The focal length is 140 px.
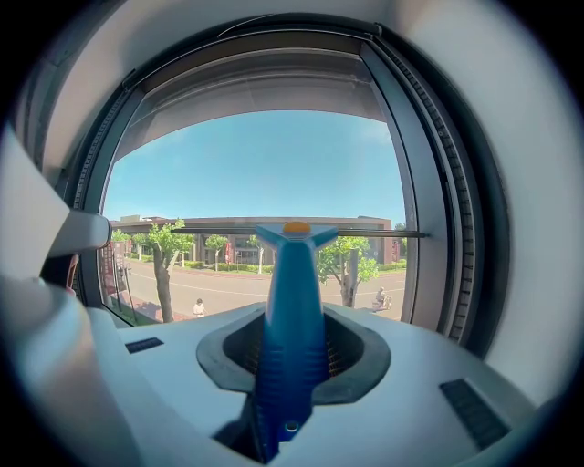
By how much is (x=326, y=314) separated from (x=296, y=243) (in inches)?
2.08

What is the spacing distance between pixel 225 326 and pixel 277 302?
32 mm

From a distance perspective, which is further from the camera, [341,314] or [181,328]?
[341,314]

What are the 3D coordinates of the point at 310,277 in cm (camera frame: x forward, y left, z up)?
(8.7, -1.0, -2.8)

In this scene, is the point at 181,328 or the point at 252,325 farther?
the point at 252,325

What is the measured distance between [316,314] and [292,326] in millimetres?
15

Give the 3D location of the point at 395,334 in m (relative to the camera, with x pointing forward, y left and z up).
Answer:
(0.053, -0.052, -0.052)

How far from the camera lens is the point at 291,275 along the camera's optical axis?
0.09 metres

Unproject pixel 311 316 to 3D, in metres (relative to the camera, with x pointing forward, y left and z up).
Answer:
(0.073, -0.009, -0.048)

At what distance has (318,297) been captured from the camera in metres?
0.08

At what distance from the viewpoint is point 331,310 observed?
8.1 centimetres

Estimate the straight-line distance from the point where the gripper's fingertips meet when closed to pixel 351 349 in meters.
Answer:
0.06

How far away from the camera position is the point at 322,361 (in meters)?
0.06

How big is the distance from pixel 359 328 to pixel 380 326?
0.01 meters

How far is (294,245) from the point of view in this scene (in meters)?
0.10

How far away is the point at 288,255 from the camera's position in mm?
97

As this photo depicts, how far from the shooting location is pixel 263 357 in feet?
0.20

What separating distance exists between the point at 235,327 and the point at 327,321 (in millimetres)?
53

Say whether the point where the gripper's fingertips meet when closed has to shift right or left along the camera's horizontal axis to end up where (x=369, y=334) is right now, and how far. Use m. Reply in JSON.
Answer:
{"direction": "right", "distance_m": 0.044}

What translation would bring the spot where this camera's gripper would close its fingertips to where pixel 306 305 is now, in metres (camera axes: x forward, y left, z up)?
(-0.031, -0.013, 0.011)

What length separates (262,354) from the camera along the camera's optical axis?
0.209ft

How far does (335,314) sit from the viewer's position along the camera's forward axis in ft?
0.25

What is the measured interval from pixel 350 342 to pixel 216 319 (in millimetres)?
75

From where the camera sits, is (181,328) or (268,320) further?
(268,320)
